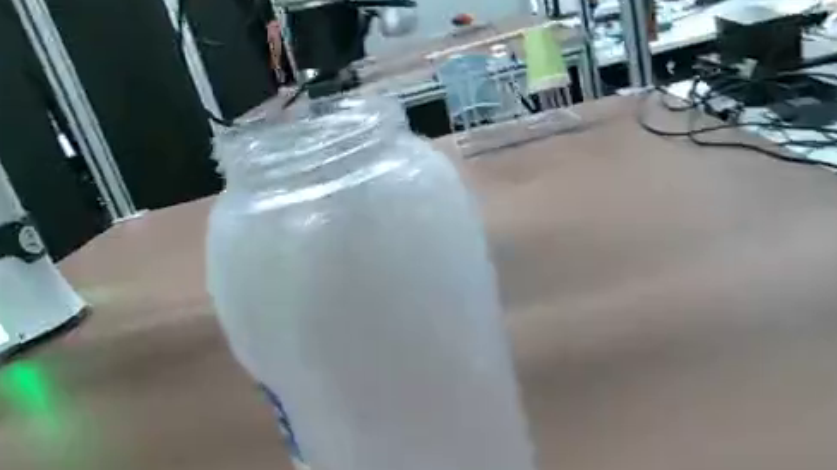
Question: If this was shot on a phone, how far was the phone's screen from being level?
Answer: 72 deg

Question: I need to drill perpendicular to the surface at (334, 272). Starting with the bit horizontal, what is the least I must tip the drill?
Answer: 8 deg

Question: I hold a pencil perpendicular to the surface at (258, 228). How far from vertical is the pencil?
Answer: 66 deg

